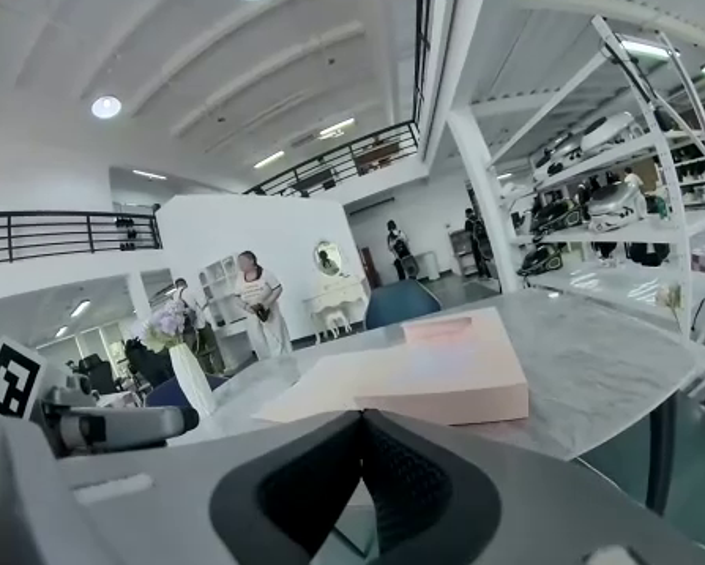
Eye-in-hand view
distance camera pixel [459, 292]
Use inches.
I'd estimate 151.6 inches.

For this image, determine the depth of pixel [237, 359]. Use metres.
Depth: 4.099 metres.

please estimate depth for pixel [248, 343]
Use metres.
4.350 metres or so.

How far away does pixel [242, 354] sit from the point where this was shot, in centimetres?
About 420.2 centimetres.

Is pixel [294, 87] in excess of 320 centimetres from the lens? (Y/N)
Y

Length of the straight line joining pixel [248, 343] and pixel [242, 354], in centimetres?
It's about 24.7 centimetres.

